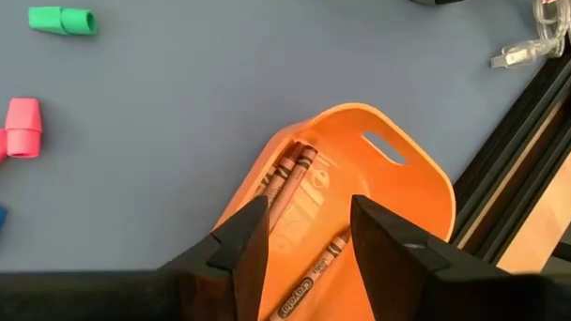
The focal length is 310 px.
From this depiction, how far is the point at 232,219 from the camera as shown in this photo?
8.3 cm

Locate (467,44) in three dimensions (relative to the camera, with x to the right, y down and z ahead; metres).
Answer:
(0.143, -0.091, 0.240)

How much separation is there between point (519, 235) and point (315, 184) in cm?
24.1

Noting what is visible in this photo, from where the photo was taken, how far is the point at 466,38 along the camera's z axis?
0.783ft

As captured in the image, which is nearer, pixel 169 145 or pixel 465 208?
pixel 169 145

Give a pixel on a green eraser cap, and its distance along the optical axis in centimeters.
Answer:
(63,21), 12.3 centimeters

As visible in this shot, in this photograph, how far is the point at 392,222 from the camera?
8.0 centimetres

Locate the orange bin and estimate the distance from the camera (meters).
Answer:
(396, 178), 0.179 meters

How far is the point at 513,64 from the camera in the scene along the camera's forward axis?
24.5cm

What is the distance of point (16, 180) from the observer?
12.9cm

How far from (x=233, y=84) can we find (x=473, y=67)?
0.200 m

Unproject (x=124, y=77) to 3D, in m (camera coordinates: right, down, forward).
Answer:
(-0.076, -0.039, 0.143)

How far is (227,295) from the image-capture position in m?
0.054

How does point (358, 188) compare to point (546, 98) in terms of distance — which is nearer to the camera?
point (358, 188)

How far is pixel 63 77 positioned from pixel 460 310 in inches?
6.42

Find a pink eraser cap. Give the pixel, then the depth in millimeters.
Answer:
[23, 127], 122 millimeters

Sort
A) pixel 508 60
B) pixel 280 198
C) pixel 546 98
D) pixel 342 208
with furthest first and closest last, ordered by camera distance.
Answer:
1. pixel 546 98
2. pixel 508 60
3. pixel 342 208
4. pixel 280 198

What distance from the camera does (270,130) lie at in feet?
0.580

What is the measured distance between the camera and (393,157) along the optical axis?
17.4cm

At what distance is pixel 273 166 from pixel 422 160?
0.077m
